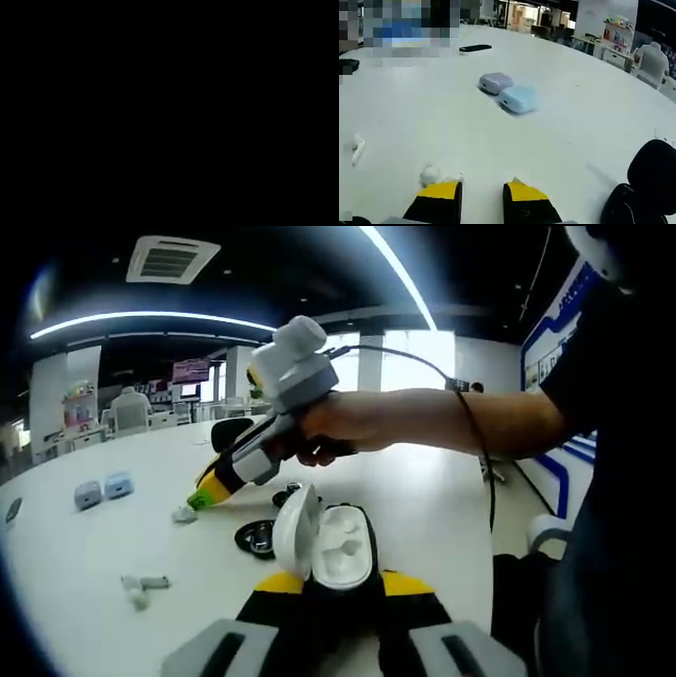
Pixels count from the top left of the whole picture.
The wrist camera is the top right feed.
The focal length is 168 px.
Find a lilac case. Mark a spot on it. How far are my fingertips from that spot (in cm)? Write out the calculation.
Where the fingertips would meet: pixel (499, 172), depth ≈ 12.8 cm
Lilac case: pixel (495, 82), depth ≈ 25.4 cm
Ahead = object depth - fingertip depth = 25.4 - 12.8 = 12.6 cm
Right of the fingertips ≈ 0.3 cm
Down from the fingertips ≈ -8.9 cm
Straight-line distance = sqrt(ahead^2 + right^2 + down^2) = sqrt(12.6^2 + 0.3^2 + (-8.9)^2) = 15.4 cm
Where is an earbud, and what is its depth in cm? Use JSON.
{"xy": [430, 176], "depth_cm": 12.2}
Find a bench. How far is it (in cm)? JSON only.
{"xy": [555, 142], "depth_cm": 17.5}
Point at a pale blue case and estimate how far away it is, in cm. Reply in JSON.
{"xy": [517, 99], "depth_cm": 21.3}
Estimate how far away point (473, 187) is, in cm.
12.2
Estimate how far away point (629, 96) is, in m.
0.330
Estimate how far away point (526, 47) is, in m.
0.661
